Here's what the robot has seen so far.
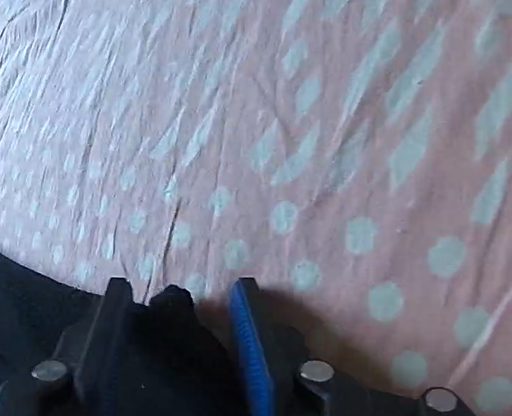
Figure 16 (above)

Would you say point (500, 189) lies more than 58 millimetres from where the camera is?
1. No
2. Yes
2
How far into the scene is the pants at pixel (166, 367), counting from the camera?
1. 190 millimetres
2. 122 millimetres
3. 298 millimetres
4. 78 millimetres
2
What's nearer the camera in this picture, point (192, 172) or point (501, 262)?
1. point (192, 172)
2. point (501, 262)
2
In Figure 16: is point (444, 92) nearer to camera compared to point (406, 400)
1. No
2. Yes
1
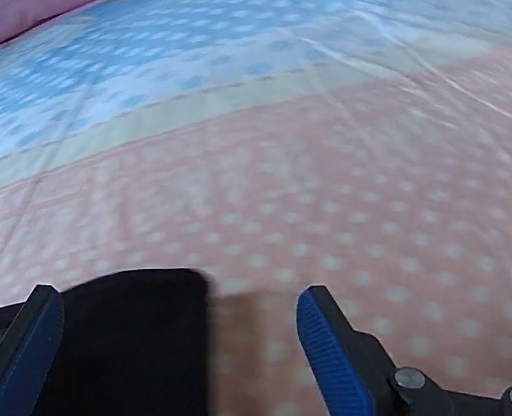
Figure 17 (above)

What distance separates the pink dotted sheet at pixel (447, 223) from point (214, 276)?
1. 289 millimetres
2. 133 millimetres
2
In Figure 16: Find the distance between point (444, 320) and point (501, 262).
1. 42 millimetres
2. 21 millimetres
2
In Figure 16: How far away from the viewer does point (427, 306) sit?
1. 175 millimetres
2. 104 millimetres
2
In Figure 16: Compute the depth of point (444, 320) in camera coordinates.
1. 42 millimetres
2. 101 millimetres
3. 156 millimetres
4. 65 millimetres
2
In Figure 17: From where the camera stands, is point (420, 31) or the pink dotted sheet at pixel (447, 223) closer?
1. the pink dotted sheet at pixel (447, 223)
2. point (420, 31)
1
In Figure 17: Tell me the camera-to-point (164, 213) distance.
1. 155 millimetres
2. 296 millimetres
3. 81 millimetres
2
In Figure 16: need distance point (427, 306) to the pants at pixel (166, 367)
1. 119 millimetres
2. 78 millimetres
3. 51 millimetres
2
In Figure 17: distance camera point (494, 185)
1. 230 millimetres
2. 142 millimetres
1
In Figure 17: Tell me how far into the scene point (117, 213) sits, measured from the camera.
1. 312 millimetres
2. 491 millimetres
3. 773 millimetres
1
